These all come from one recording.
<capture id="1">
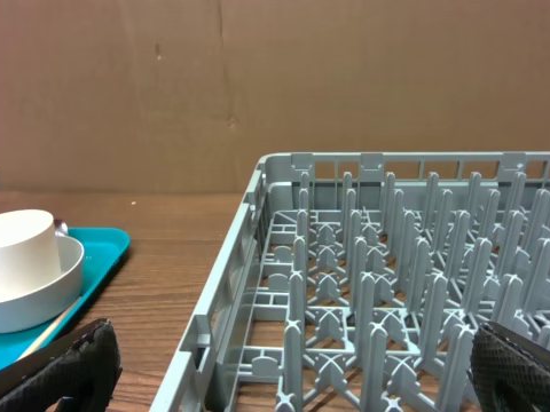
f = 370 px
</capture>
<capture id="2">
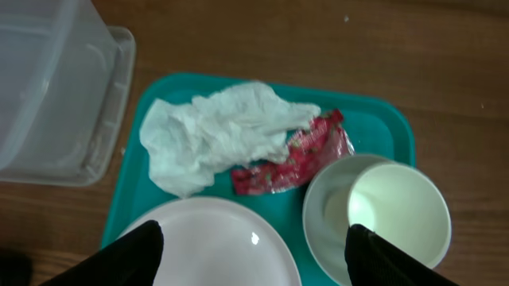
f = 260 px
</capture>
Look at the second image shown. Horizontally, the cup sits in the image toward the right.
